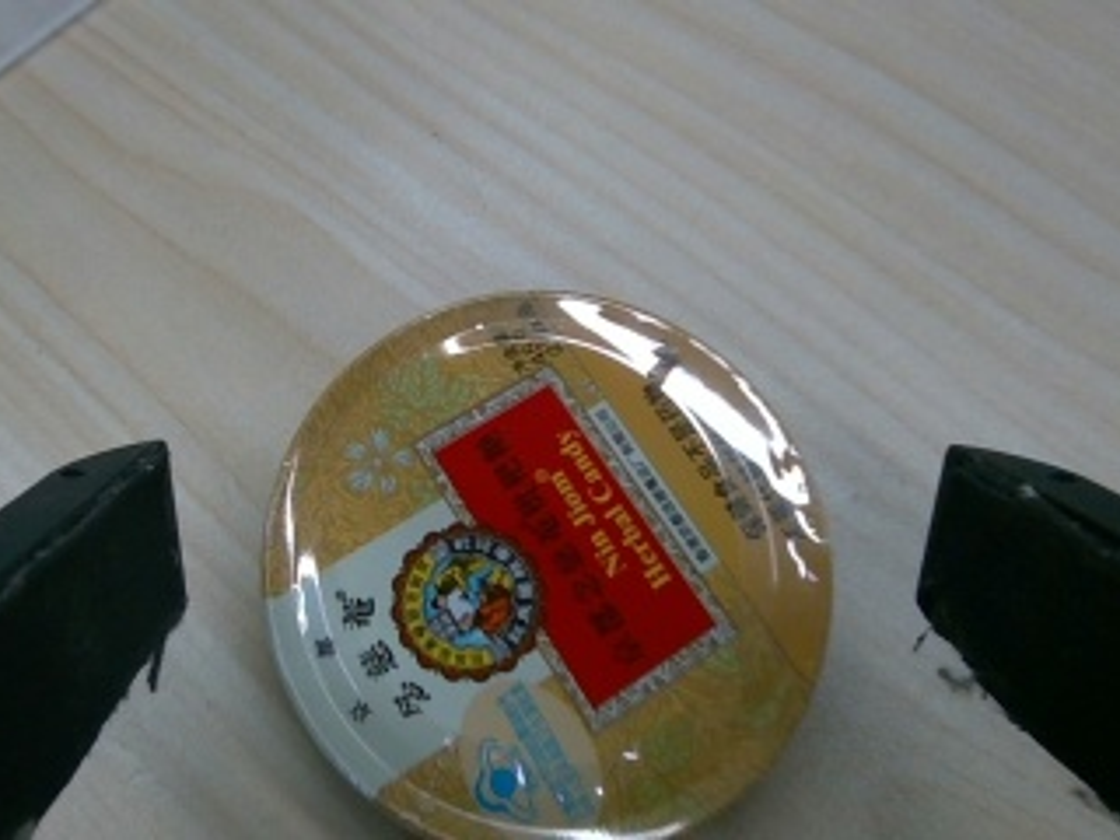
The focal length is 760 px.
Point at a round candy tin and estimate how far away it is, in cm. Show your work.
Location: (547, 561)
Edges: (267, 565), (827, 565)
Size in the image = 827 - 267 = 560 px
Physical size: about 7.3 cm
Depth = focal length * physical size / size in the image = 760 * 7.3 / 560 = 9.9 cm
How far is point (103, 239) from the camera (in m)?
0.131
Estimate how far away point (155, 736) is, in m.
0.109
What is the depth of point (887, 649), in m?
0.117
